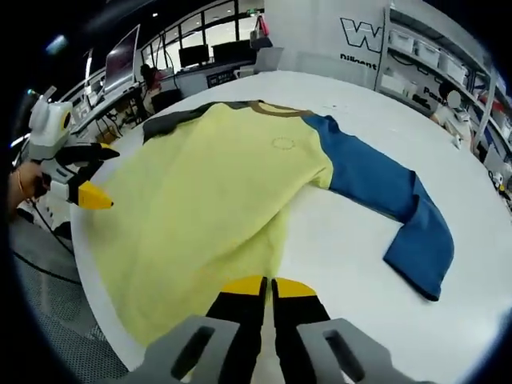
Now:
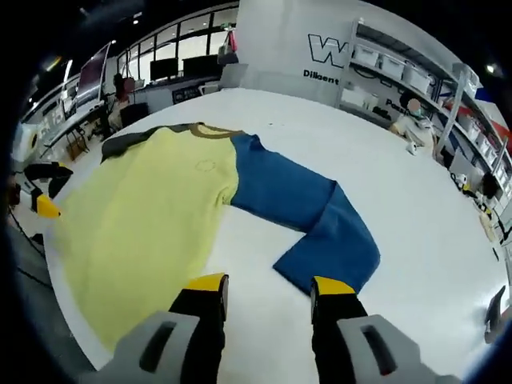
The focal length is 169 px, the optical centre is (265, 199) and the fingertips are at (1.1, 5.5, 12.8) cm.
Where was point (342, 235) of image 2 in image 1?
[432, 228]
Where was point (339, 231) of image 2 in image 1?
[429, 224]
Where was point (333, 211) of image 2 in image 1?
[425, 203]
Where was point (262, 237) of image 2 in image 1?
[363, 225]
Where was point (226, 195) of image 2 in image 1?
[321, 177]
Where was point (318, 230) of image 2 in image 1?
[415, 221]
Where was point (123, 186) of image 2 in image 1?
[180, 165]
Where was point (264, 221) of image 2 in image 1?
[362, 207]
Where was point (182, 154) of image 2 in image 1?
[250, 131]
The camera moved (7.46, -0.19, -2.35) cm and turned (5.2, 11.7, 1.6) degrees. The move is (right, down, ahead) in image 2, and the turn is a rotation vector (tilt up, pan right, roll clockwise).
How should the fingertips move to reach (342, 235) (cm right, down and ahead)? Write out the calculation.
Same point in image 1: (432, 228)
Lens distortion: too large to triangulate
Depth ≈ 17.5 cm
Right of the camera ≈ 8.7 cm
Down from the camera ≈ 4.1 cm
Offset = (right, down, depth) − fingertips = (8.7, 4.1, 17.5) − (1.1, 5.5, 12.8) = (7.6, -1.4, 4.7) cm
Between the fingers? no
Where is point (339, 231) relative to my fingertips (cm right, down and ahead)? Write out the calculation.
Same point in image 1: (429, 224)
Lens distortion: too large to triangulate
Depth ≈ 17.6 cm
Right of the camera ≈ 8.3 cm
Down from the camera ≈ 3.6 cm
Offset = (right, down, depth) − fingertips = (8.3, 3.6, 17.6) − (1.1, 5.5, 12.8) = (7.2, -1.9, 4.8) cm
Between the fingers? no
